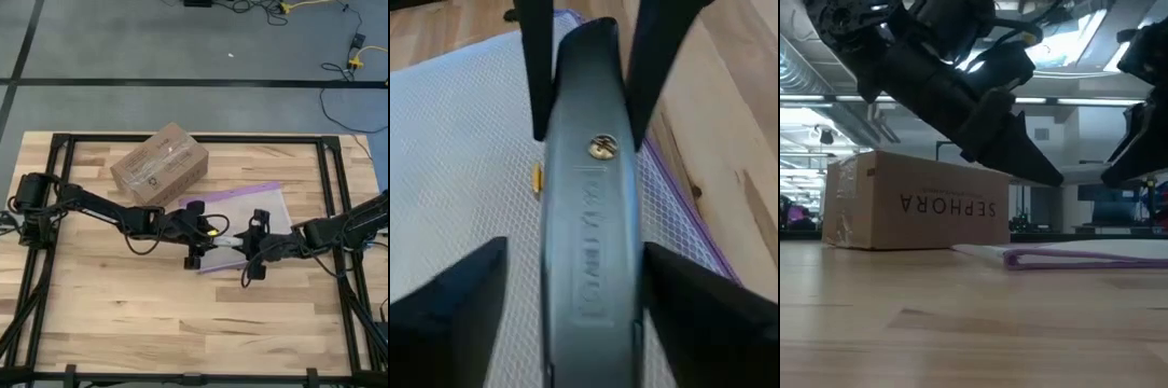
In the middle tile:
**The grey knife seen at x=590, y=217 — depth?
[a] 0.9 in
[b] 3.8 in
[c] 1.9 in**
[b] 3.8 in

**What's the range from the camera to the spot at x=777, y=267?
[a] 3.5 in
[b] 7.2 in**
[b] 7.2 in

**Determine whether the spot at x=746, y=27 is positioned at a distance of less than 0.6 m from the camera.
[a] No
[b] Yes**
[b] Yes

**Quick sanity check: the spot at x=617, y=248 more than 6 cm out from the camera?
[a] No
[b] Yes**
[b] Yes

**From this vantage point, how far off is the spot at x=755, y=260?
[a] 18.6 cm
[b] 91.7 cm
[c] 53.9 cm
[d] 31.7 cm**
[a] 18.6 cm

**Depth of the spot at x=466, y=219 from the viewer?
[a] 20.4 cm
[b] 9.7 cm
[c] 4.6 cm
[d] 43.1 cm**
[a] 20.4 cm

